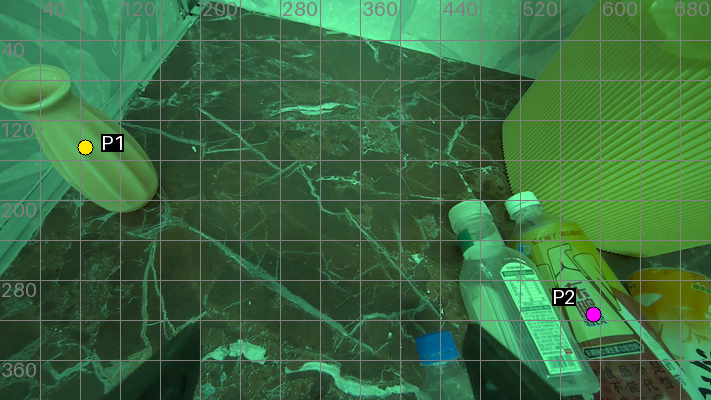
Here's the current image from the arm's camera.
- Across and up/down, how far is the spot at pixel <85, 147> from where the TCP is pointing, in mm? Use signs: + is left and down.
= +179, -26
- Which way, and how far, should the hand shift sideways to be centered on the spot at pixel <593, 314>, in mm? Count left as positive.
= -218
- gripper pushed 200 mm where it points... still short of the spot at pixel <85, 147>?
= no
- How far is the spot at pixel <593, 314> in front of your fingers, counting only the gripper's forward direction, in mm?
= 88
